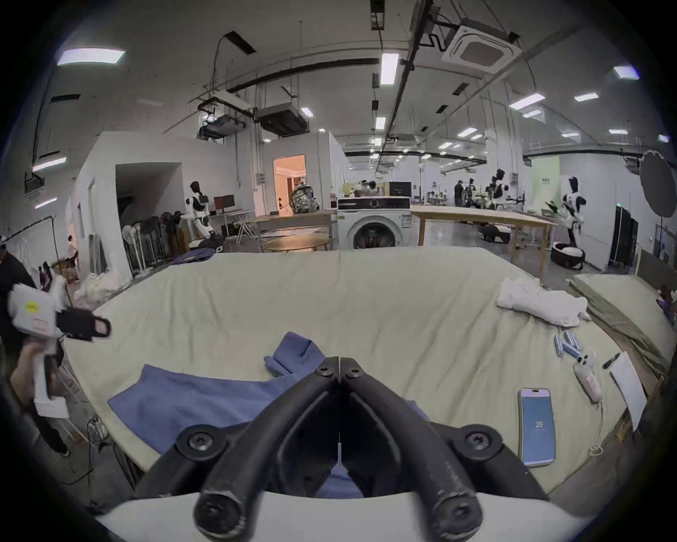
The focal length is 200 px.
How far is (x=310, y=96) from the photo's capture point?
5.99m

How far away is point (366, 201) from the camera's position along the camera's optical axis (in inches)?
59.30

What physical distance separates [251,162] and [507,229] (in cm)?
715.3

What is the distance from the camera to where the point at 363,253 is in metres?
1.02

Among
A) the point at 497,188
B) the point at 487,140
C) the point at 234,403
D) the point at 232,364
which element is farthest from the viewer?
the point at 487,140

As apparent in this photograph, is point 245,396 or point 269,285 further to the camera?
point 269,285

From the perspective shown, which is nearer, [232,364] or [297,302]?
[232,364]

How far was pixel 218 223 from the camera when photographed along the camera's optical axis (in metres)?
5.14

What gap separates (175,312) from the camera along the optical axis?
1.760 ft

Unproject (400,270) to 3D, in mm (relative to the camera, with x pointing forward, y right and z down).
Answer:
(781, 250, -5)

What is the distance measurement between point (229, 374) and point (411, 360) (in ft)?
1.21

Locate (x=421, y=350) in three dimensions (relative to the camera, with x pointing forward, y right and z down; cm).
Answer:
(37.4, 17.2, 16.4)

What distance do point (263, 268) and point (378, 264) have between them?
536 millimetres

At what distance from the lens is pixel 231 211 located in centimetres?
511.5

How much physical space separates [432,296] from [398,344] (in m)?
0.24

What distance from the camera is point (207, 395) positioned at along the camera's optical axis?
10.93 inches

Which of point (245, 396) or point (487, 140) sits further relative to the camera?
point (487, 140)

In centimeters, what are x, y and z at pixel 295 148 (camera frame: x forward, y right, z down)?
(576.8, -143.1, -406.3)

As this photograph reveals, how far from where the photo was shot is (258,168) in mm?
5783

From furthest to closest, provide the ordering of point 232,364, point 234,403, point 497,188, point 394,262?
point 497,188, point 394,262, point 232,364, point 234,403

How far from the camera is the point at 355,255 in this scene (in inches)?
39.41

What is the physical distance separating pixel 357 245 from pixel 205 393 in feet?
5.04

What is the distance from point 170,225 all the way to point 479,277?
5.51 m
